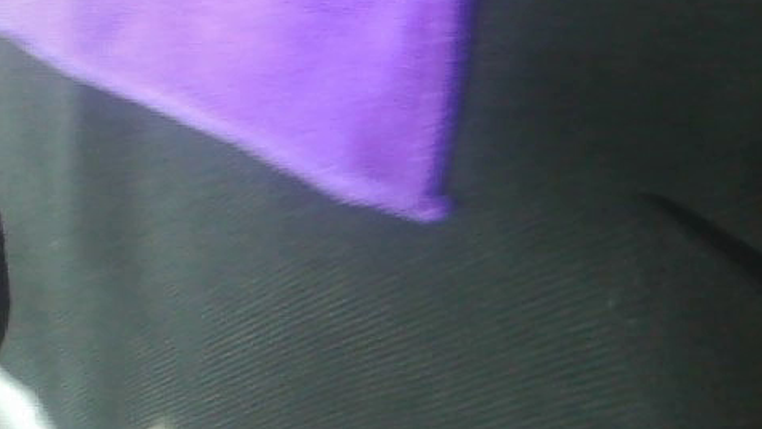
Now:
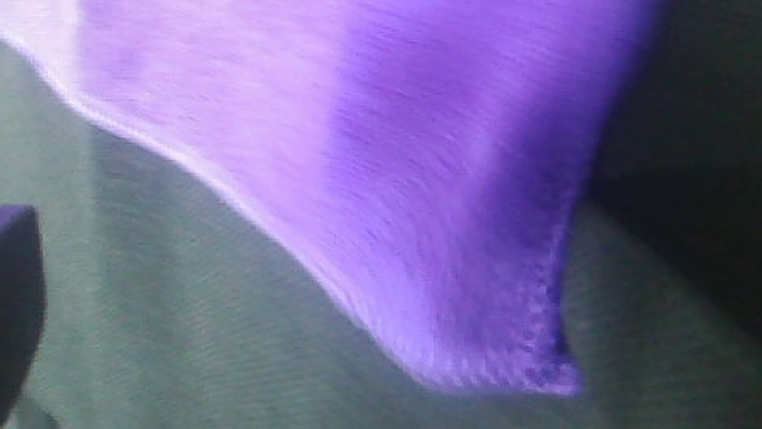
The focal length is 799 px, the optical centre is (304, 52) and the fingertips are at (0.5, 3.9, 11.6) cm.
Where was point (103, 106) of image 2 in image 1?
[91, 65]
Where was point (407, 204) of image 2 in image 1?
[338, 85]
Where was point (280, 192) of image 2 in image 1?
[237, 101]
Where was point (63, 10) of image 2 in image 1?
out of view
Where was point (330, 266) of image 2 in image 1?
[277, 142]
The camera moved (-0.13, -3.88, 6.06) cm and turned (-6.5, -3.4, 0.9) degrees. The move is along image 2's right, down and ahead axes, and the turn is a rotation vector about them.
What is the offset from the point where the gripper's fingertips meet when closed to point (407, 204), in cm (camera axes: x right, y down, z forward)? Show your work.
In image 1: (338, 85)
Lens distortion: small
With the camera's turn undone = (338, 85) rotated by (6.5, 3.4, -0.9) degrees = (386, -7)
Shift in y = -7 - 204 = -211 px
Pixels from centre = -7 - 52 = -59 px
Depth = (focal length * move down - pixels from centre * move ahead) / shift = (799 * (-3.88) - (-59) * 6.06) / (-211) = (-3100.12 - (-357.54)) / (-211) = -2742.58 / (-211) = 13.0 cm
Right of the camera = (x - centre x) * depth / focal length = (407 - 304) * 13.0 / 799 = 1.7 cm
Down from the camera = (y - centre y) * depth / focal length = (204 - 52) * 13.0 / 799 = 2.5 cm
From the fingertips = (right, down, depth) - fingertips = (1.7, 2.5, 13.0) - (0.5, 3.9, 11.6) = (1.2, -1.4, 1.4) cm
Would the fingertips close on that exact spot? no
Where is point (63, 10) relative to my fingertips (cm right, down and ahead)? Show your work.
In image 1: out of view, so can't triangulate
Depth by eye ≈ 19.8 cm
Right of the camera = (x - centre x) * depth / focal length = (63 - 304) * 19.8 / 799 = -6.0 cm
Down from the camera = (y - centre y) * depth / focal length = (10 - 52) * 19.8 / 799 = -1.0 cm
From the fingertips = (right, down, depth) - fingertips = (-6.0, -1.0, 19.8) - (0.5, 3.9, 11.6) = (-6.5, -4.9, 8.2) cm
Would the fingertips close on that exact spot? no
